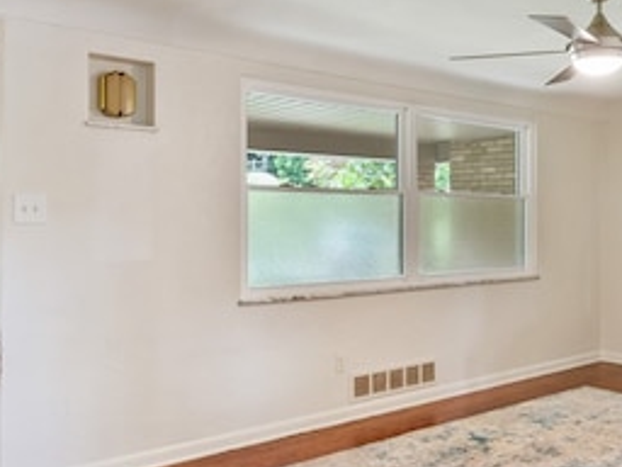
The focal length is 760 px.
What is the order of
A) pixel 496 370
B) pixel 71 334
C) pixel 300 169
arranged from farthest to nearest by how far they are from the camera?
pixel 496 370
pixel 300 169
pixel 71 334

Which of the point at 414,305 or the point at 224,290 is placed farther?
the point at 414,305

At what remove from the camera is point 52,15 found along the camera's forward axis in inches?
148

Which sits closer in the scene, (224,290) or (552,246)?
(224,290)

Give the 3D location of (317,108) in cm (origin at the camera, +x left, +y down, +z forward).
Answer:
(-6, -80, 487)

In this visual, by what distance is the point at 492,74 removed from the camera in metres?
5.25

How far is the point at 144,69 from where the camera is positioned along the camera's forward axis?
4.15 meters

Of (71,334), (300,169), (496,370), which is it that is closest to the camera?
(71,334)

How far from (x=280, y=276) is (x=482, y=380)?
199cm

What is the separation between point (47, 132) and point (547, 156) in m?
4.03

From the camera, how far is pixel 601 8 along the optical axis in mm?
3249

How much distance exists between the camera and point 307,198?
4825mm

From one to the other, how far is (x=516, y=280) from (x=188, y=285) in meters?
2.85

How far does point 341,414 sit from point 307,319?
2.20 feet

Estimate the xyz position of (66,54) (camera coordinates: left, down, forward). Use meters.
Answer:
(1.17, -0.87, 3.85)

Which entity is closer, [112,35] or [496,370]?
[112,35]

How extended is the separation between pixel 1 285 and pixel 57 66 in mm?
1070

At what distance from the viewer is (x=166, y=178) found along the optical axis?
4179mm

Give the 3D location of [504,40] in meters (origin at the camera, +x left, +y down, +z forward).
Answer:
(-1.12, -1.11, 4.26)

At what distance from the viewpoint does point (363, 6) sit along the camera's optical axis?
3.73 m

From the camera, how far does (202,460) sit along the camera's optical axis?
4.22 meters

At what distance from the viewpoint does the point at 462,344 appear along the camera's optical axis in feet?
18.4

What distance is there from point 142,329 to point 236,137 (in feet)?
3.89
